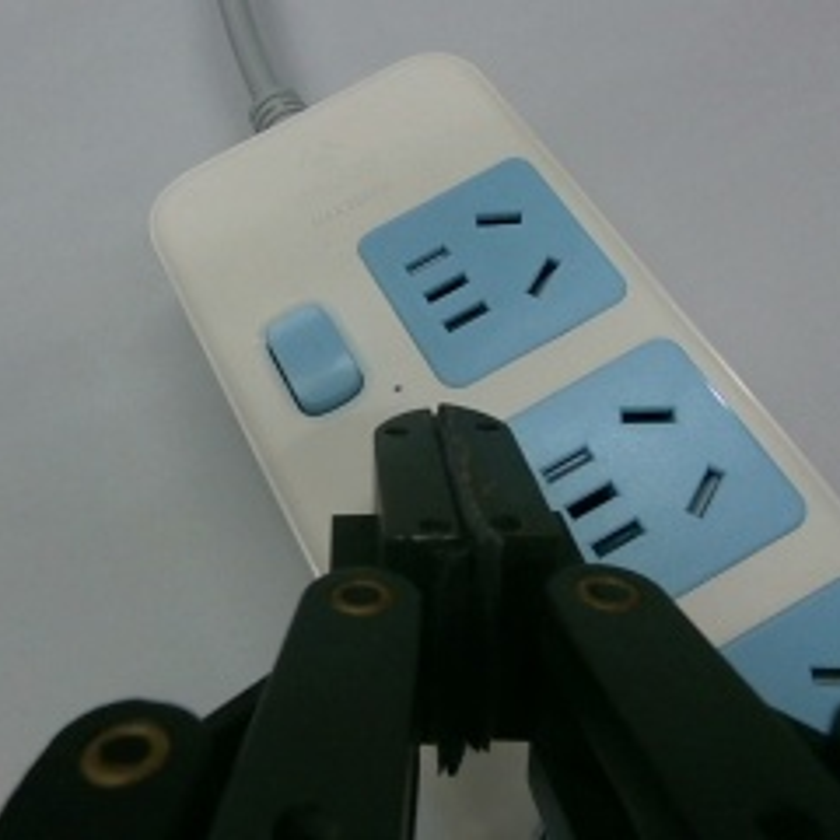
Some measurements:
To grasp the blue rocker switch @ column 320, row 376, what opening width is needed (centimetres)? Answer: 1.1 centimetres
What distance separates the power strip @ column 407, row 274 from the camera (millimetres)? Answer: 128 millimetres
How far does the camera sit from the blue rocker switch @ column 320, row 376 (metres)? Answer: 0.122 metres
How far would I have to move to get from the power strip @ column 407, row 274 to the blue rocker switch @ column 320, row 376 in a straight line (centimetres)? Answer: 2.3 centimetres
